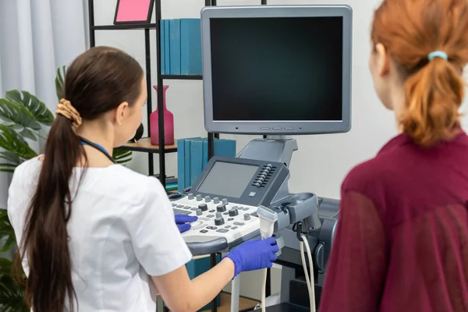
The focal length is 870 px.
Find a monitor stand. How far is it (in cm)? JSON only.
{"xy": [270, 149], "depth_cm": 262.4}
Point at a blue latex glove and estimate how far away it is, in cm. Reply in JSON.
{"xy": [253, 255], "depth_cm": 225.0}
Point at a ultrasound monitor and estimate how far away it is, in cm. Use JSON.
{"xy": [276, 69], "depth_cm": 257.2}
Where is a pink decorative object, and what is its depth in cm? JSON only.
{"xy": [166, 123], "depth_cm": 331.1}
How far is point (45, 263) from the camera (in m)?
1.969
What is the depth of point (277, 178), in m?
2.461
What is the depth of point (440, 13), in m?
1.636
